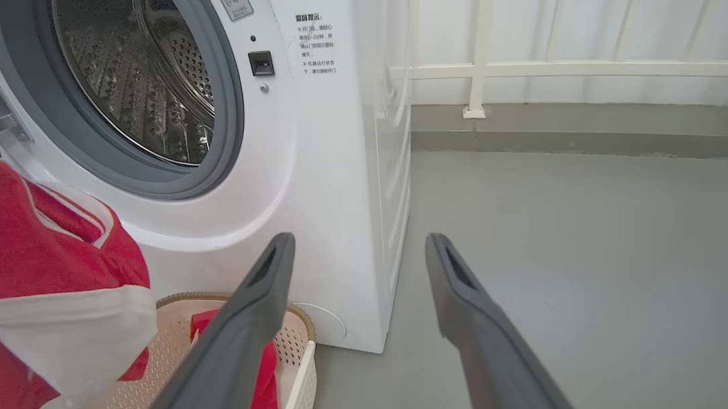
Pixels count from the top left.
closest to cam between point (439, 28) and point (505, 227)?
Point (505, 227)
distance camera point (441, 202)
About 92.6 centimetres
Tell me the distance from the viewpoint to point (662, 404).
About 46.8 centimetres
Compute the depth difference, point (592, 372) minus point (345, 32).
About 24.7 centimetres
From this vantage point, how far off is point (665, 35)?
About 103.2 centimetres
Judging from the image, how far is point (665, 35) from point (345, 32)?
About 127.2 centimetres
